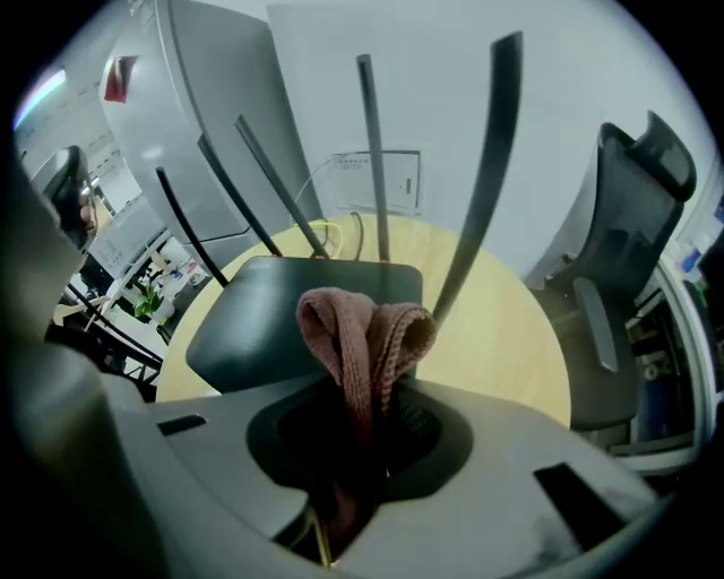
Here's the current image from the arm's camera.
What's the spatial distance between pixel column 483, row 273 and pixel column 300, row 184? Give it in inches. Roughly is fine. The 3D distance between pixel column 483, row 273 and pixel column 300, row 184 comes to 34 in.
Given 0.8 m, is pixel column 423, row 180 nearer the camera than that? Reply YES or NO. YES
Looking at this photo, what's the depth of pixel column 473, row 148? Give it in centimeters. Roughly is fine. Pixel column 473, row 148 is at a depth of 33 cm.
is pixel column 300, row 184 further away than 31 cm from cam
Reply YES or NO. YES
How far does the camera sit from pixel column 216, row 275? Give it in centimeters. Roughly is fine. Looking through the camera, pixel column 216, row 275 is about 20 cm away.
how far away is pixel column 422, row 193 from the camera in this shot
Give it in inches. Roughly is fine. The camera is separated from pixel column 422, row 193 by 19 in.
